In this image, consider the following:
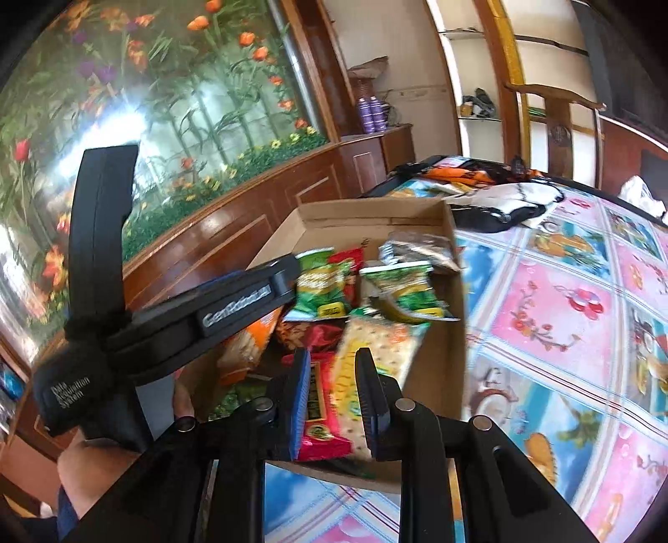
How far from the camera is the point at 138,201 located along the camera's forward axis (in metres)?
0.699

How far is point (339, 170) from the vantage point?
4.216ft

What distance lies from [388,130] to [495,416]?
153.1 centimetres

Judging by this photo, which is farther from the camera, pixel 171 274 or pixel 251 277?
pixel 171 274

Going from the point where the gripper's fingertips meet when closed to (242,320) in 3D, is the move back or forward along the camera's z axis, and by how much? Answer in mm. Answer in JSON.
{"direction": "back", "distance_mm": 34}

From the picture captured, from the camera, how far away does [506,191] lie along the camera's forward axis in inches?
11.12

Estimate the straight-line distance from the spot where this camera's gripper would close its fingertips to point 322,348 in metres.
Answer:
0.048

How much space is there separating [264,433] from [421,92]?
178.6 cm

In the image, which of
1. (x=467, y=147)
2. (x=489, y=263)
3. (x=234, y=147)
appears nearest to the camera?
(x=489, y=263)

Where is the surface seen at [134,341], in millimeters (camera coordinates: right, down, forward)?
(-61, 16, 62)

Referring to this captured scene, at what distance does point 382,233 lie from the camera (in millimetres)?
312

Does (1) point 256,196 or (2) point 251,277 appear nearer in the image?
(2) point 251,277

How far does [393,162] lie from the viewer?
1363 mm

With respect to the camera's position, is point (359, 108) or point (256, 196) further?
point (359, 108)

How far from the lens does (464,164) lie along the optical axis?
420 millimetres

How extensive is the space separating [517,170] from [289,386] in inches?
17.35

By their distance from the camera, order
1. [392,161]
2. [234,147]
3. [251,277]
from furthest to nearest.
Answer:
1. [392,161]
2. [234,147]
3. [251,277]

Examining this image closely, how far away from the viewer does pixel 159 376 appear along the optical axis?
2.60 inches

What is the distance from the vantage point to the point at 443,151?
135.8 centimetres

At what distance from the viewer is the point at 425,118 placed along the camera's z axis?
129.2 cm

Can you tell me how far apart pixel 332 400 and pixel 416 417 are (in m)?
0.083

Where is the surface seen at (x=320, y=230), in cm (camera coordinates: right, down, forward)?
(-1.3, -8.3, 35.7)

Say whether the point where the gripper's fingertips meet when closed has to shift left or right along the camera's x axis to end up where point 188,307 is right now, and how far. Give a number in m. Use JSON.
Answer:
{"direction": "left", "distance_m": 0.049}

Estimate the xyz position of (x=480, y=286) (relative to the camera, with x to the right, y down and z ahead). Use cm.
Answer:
(14.8, -0.2, 22.0)

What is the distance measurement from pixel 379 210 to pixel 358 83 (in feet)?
4.694

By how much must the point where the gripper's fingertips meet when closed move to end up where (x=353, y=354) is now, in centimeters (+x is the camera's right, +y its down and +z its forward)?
(1.4, 0.5, 2.7)

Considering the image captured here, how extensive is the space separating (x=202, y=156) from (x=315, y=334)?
0.991 meters
